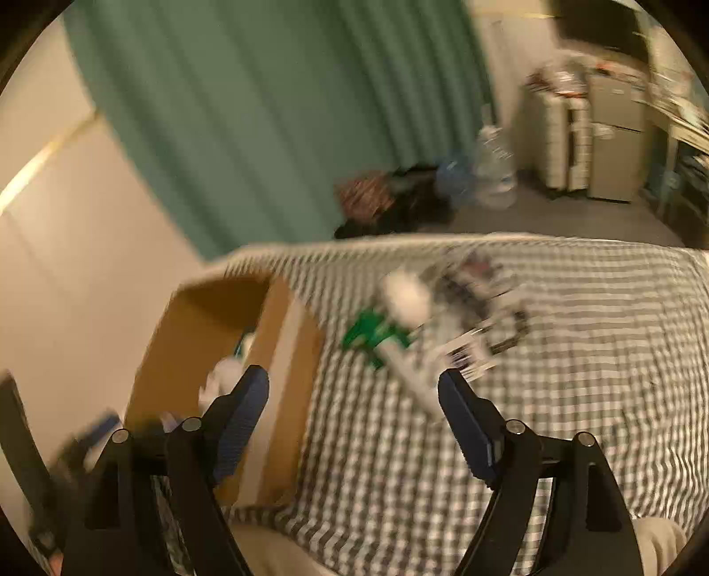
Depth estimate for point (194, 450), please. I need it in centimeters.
6.5 centimeters.
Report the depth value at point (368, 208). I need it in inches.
60.1 inches.
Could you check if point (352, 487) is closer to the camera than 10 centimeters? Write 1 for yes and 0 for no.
0
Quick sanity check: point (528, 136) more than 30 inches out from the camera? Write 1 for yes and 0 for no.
1
